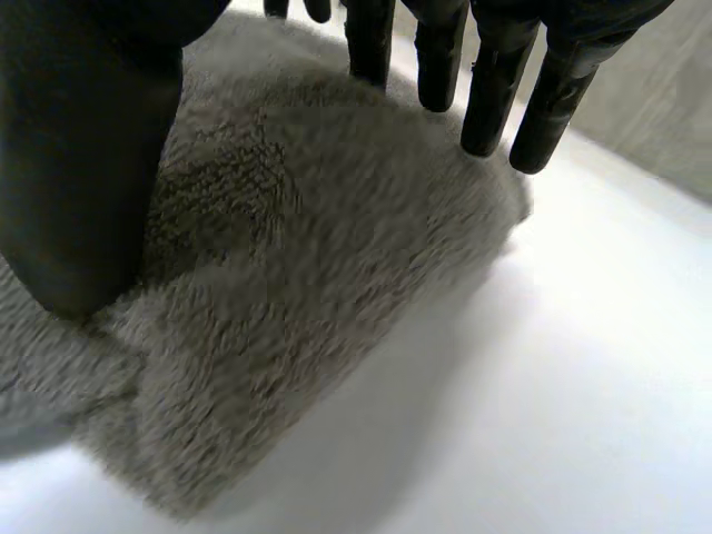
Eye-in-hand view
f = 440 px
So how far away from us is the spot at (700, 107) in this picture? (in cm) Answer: 49.0cm
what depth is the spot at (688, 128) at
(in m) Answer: 0.502m
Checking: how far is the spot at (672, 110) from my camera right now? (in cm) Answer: 50.8cm
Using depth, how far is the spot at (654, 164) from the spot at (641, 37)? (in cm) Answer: 15.0cm
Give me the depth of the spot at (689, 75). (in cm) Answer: 49.1cm
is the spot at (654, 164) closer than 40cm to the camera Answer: no
